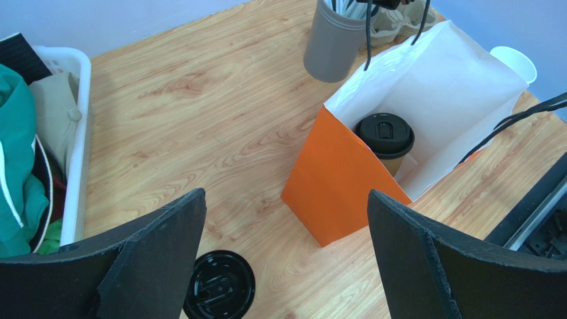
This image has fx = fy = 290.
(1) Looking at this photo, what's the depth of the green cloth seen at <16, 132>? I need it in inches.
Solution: 12.2 in
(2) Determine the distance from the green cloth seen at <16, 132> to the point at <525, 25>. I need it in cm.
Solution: 96.4 cm
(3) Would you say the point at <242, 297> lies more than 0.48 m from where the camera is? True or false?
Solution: false
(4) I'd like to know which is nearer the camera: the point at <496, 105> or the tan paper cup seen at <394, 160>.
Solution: the point at <496, 105>
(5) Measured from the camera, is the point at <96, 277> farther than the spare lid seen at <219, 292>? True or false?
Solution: false
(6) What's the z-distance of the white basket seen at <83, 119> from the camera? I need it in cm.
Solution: 38.1 cm
